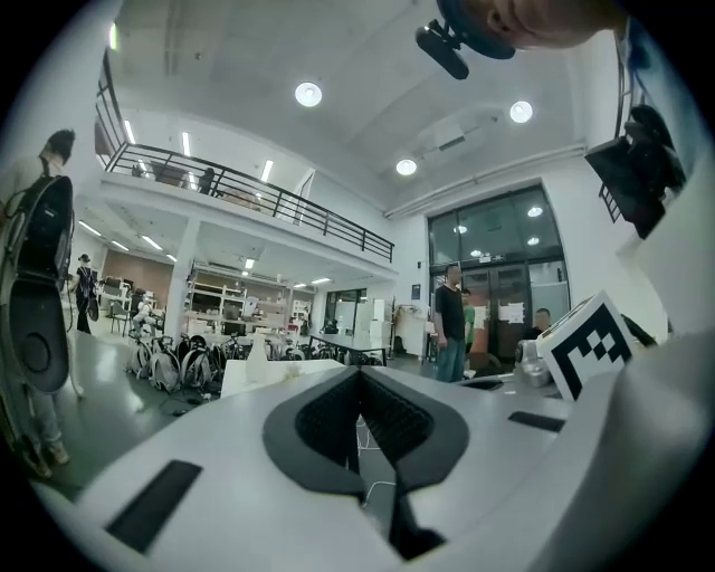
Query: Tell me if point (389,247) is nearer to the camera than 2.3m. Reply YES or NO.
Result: NO
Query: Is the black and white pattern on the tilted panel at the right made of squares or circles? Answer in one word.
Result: squares
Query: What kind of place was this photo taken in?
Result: a large indoor workshop or lab
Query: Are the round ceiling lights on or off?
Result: on
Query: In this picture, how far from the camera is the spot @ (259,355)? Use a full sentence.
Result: The range from the camera to the spot @ (259,355) is 0.65m.
